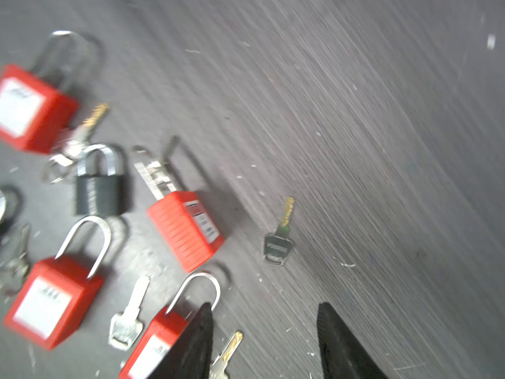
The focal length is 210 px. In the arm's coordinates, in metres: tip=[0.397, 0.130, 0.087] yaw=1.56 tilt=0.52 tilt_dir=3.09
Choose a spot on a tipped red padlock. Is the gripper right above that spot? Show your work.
Tipped red padlock: pixel (187, 230)
Where the gripper would land: (262, 262)
Gap right in the image ≈ -0.046 m
Gap up in the image ≈ 0.030 m
Image right, in the arm's axes = (cos(yaw), sin(yaw)) = (cos(1.56), sin(1.56)) = (0.011, 1.000)
Image up, in the arm's axes = (-sin(yaw), cos(yaw)) = (-1.000, 0.011)
Move = gap right × image right + gap up × image up = -0.046 × (0.011, 1.000) + 0.030 × (-1.000, 0.011) = (-0.031, -0.046) m
Target = tip + move = (0.397, 0.130) + (-0.031, -0.046) = (0.366, 0.084) m
Length of the move = √((-0.031)² + (-0.046)²) = 0.055 m
Lined up (within 0.02 m)? 0.055 ≥ 0.02, so no
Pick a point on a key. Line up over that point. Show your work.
Key: pixel (278, 241)
Where the gripper would land: (262, 262)
Gap right in the image ≈ 0.013 m
Gap up in the image ≈ 0.016 m
Image right, in the arm's axes = (cos(yaw), sin(yaw)) = (cos(1.56), sin(1.56)) = (0.011, 1.000)
Image up, in the arm's axes = (-sin(yaw), cos(yaw)) = (-1.000, 0.011)
Move = gap right × image right + gap up × image up = 0.013 × (0.011, 1.000) + 0.016 × (-1.000, 0.011) = (-0.016, 0.013) m
Target = tip + move = (0.397, 0.130) + (-0.016, 0.013) = (0.381, 0.143) m
Length of the move = √((-0.016)² + 0.013²) = 0.021 m
Already lined up (within 0.02 m)? 0.021 ≥ 0.02, so no
